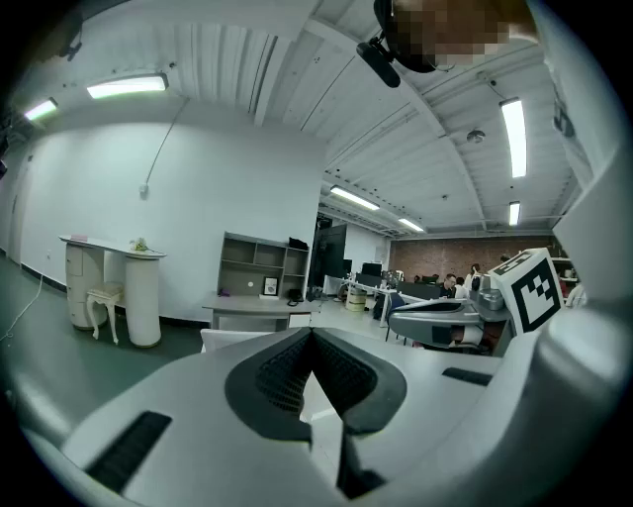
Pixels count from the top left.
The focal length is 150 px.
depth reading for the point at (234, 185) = 1.4 m
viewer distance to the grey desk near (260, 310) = 1.1 m
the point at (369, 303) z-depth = 4.5 m
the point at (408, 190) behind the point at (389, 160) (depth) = 0.8 m
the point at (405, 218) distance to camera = 3.7 m
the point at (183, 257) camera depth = 1.2 m
